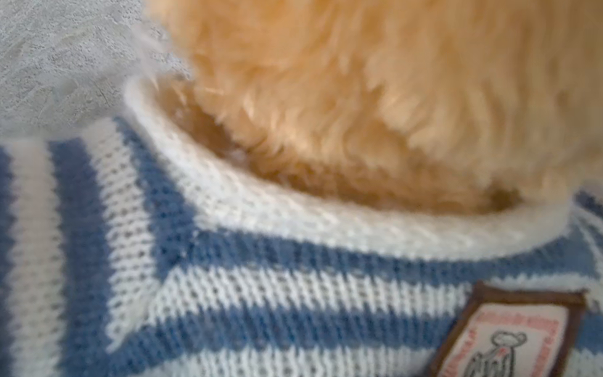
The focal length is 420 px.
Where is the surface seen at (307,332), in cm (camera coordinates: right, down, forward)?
(0.1, 2.3, 7.3)

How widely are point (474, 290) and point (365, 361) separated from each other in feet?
0.077

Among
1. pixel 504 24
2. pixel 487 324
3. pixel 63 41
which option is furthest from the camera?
pixel 63 41

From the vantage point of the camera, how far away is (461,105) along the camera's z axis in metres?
0.061

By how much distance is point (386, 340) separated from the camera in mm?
76

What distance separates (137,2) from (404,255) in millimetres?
257

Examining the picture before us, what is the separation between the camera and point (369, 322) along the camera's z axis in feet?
0.246

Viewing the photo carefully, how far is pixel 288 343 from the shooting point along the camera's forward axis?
2.86 inches

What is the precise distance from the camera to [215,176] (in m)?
0.074

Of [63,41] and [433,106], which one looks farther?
[63,41]

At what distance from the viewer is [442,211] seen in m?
0.077

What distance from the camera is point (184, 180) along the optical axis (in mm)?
77

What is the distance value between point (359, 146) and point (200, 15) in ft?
0.109

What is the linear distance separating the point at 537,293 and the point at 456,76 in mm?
47

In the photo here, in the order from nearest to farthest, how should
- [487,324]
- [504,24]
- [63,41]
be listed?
1. [504,24]
2. [487,324]
3. [63,41]

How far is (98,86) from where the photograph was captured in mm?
253

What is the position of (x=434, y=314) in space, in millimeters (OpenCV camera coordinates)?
(24, 22, 78)

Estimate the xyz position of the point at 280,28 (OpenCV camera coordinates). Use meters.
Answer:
(-0.004, -0.023, 0.063)

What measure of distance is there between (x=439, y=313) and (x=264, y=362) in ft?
0.107

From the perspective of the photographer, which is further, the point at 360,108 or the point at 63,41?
the point at 63,41

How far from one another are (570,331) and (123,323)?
0.086 meters

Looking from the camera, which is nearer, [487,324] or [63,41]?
[487,324]

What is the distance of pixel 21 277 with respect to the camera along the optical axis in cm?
6.7
